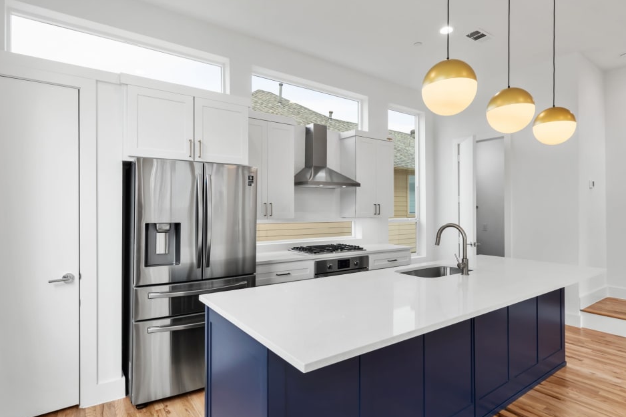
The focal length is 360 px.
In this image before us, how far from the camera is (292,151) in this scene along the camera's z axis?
3.78 m

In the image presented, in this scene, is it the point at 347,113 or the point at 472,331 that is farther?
the point at 347,113

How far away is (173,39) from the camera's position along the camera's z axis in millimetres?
3262

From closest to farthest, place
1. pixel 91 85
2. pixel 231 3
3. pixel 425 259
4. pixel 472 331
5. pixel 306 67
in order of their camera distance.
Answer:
pixel 472 331 → pixel 91 85 → pixel 231 3 → pixel 306 67 → pixel 425 259

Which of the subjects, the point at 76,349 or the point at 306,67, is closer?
the point at 76,349

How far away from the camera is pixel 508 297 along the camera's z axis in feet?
6.29

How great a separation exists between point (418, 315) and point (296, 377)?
22.8 inches

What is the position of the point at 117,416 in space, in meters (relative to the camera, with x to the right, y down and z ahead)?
(-1.29, 1.37, 2.41)

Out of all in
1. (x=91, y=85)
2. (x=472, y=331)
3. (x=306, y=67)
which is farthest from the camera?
(x=306, y=67)

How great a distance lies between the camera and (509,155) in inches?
186

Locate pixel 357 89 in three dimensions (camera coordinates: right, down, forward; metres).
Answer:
(0.58, -1.54, 4.68)

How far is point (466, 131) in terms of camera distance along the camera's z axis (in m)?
5.23

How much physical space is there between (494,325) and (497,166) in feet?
10.2

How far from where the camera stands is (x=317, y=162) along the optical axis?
4042mm

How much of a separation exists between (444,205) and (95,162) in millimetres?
4582

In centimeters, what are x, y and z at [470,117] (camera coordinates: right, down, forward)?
(227, -132, 519)

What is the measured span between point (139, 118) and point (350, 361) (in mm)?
2178

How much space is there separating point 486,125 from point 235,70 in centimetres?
349

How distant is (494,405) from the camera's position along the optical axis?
2351 millimetres

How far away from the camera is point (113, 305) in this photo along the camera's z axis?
104 inches

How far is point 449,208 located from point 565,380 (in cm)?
287

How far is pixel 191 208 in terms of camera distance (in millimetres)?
2643

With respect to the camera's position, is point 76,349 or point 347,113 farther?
point 347,113
